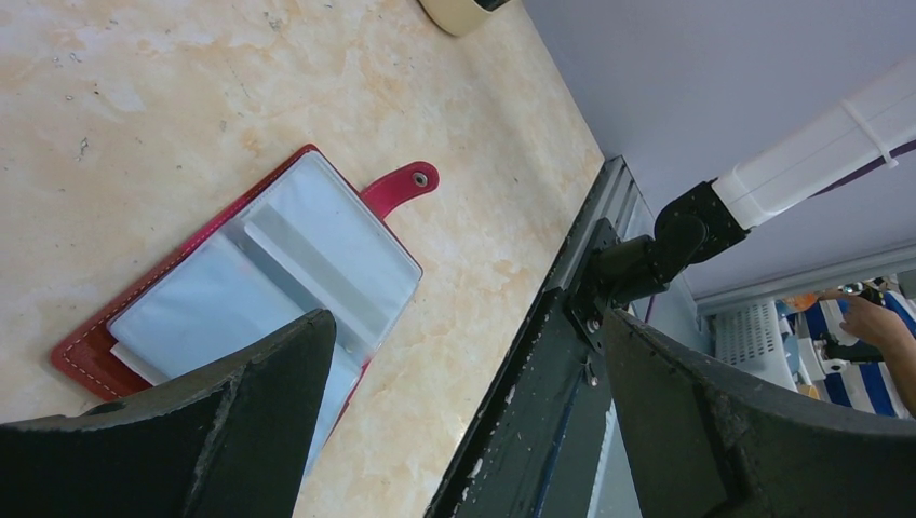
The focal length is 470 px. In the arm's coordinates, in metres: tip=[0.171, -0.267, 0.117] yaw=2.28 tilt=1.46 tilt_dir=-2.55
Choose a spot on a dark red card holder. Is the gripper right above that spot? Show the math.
Dark red card holder: pixel (84, 358)
Going straight down, the gripper lands at: (295, 385)
Gap right in the picture ~ -0.080 m
Gap up in the picture ~ -0.009 m (as if seen from straight overhead; perspective puts the point's pixel above the landing spot)
Picture right, in the arm's axes = (cos(yaw), sin(yaw)) = (cos(2.28), sin(2.28)) = (-0.651, 0.759)
Picture up, in the arm's axes = (-sin(yaw), cos(yaw)) = (-0.759, -0.651)
Move = gap right * picture right + gap up * picture up = -0.080 * (-0.651, 0.759) + (-0.009) * (-0.759, -0.651) = (0.059, -0.055) m
Goal = tip + move = (0.171, -0.267) + (0.059, -0.055) = (0.230, -0.322) m
Distance to move = sqrt(0.059**2 + (-0.055)**2) = 0.081 m
Lined up (within 0.02 m)? 0.081 >= 0.02, so no
